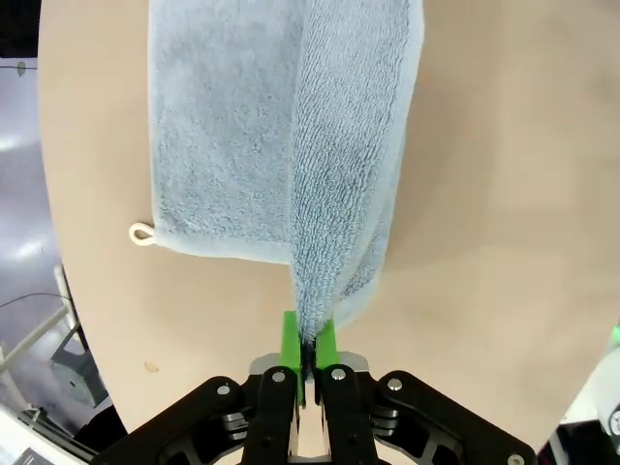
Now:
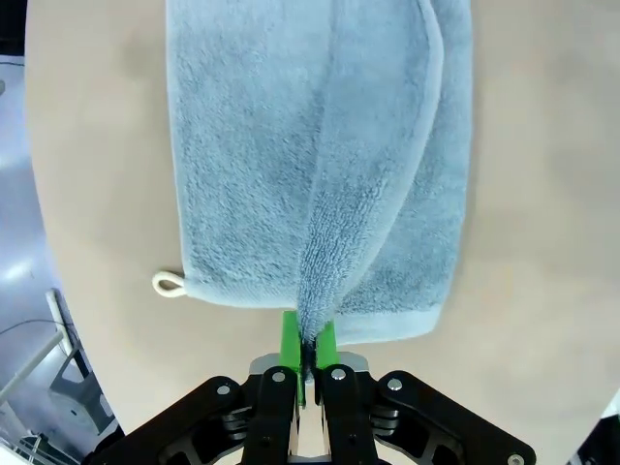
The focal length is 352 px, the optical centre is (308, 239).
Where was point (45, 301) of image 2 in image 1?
[52, 276]
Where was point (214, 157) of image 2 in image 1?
[180, 124]
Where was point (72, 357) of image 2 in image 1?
[75, 331]
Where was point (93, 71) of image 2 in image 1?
[92, 54]
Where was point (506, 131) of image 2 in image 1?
[432, 102]
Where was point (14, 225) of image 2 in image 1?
[27, 200]
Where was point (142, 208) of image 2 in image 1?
[124, 167]
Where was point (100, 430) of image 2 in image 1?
[96, 403]
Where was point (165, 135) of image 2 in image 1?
[144, 106]
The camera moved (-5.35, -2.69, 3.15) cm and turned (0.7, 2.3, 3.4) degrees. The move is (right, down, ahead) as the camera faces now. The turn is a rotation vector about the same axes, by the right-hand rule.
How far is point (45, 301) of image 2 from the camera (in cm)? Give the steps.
In image 1: (52, 276)
Lens distortion: too large to triangulate
Estimated depth ~ 152.4 cm
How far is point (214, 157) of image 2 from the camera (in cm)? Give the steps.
In image 1: (180, 124)
Lens distortion: too large to triangulate
Estimated depth ~ 21.4 cm
